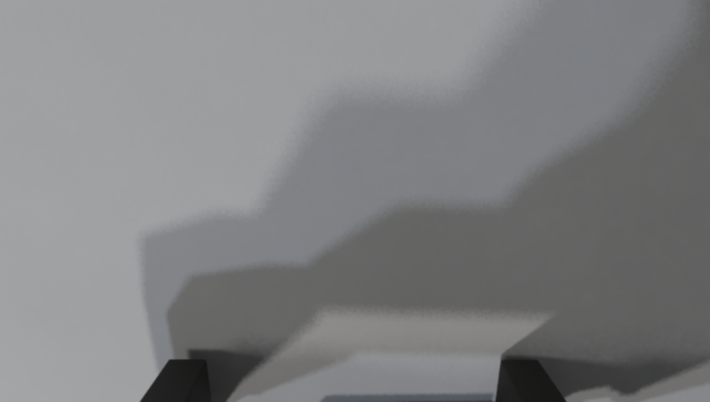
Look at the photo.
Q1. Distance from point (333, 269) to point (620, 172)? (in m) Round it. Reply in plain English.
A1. About 0.07 m.

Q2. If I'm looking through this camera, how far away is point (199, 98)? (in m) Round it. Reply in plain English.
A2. Approximately 0.10 m.

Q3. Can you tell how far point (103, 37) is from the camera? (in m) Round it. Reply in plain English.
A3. It's 0.09 m away.

